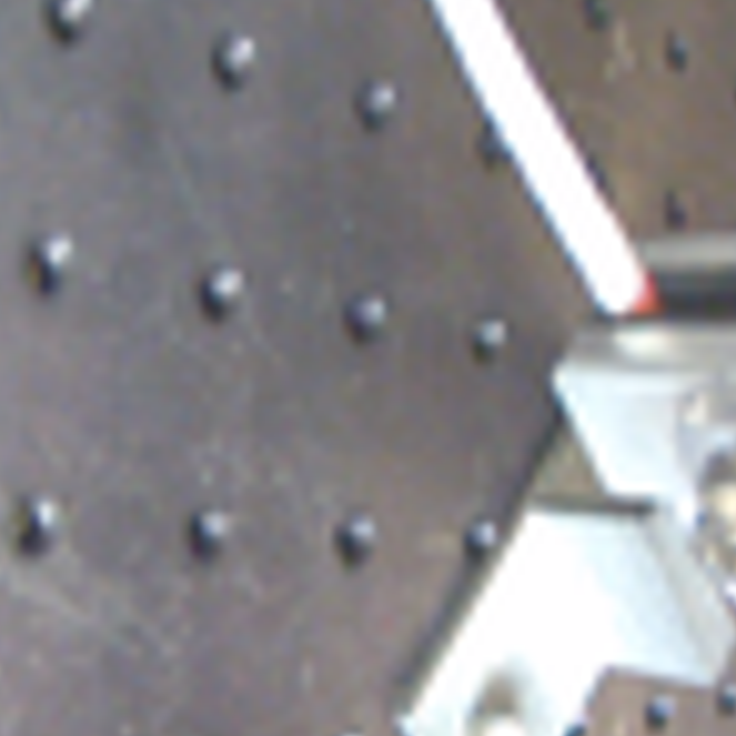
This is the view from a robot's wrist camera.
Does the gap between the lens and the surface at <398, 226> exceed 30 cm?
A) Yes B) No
B
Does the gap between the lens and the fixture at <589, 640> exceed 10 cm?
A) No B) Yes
B
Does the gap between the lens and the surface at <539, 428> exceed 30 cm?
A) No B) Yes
A
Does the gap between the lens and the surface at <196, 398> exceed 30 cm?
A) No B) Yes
A
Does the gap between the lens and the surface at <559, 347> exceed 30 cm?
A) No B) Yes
A
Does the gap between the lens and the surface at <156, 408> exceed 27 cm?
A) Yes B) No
B
